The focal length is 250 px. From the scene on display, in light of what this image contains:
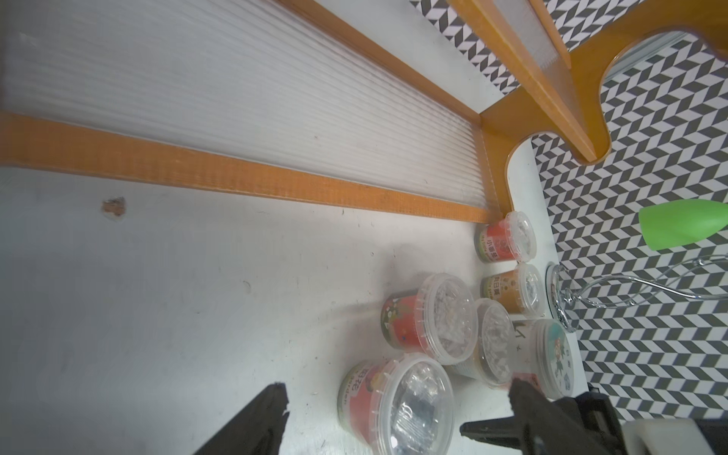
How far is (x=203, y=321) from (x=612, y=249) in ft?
2.657

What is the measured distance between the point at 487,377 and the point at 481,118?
1.284 feet

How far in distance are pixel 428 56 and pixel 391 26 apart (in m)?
0.087

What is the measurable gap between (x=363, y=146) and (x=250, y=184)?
0.447ft

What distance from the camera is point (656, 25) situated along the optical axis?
0.288 metres

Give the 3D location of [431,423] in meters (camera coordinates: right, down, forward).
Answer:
(0.033, 0.120, 0.182)

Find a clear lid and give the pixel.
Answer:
[394,406]

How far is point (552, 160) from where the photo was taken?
0.726m

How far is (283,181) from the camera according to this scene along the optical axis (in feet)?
0.634

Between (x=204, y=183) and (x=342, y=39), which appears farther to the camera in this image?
(x=342, y=39)

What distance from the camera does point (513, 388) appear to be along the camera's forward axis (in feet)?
0.286

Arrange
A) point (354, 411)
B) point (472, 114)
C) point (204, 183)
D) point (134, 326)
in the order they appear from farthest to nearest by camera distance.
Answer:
point (472, 114) > point (354, 411) > point (204, 183) > point (134, 326)

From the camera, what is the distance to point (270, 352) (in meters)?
0.177

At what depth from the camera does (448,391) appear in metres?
0.196

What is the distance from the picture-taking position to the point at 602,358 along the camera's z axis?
61.1 centimetres

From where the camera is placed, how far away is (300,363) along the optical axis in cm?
18.9

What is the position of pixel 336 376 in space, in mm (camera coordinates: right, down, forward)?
(-38, 100, 205)

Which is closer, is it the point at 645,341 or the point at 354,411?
the point at 354,411
